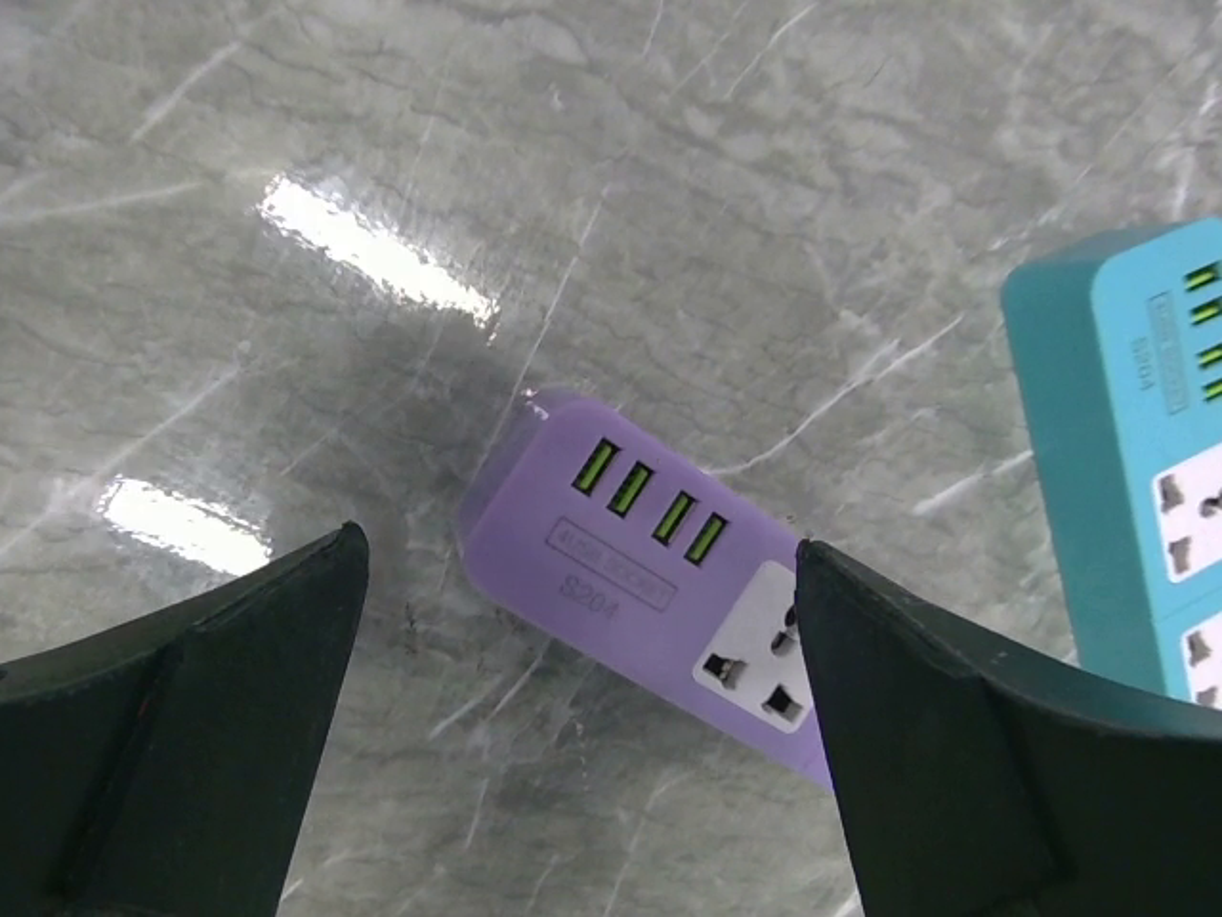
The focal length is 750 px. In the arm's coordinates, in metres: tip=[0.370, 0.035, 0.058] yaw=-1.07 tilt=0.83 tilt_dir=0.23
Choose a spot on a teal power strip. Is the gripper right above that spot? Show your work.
Teal power strip: at (1114, 319)
Spot straight below the gripper: (564, 539)
Offset right in the image ~ 0.143 m
Offset up in the image ~ 0.052 m
Image right, in the arm's axes = (cos(yaw), sin(yaw)) = (cos(-1.07), sin(-1.07)) = (0.480, -0.877)
Image up, in the arm's axes = (-sin(yaw), cos(yaw)) = (0.877, 0.480)
Move = offset right * image right + offset up * image up = 0.143 * (0.480, -0.877) + 0.052 * (0.877, 0.480) = (0.114, -0.100) m
Target = tip + move = (0.370, 0.035) + (0.114, -0.100) = (0.484, -0.065) m
Distance to move = sqrt(0.114**2 + (-0.100)**2) = 0.152 m
Lined up (within 0.02 m)? 0.152 >= 0.02, so no
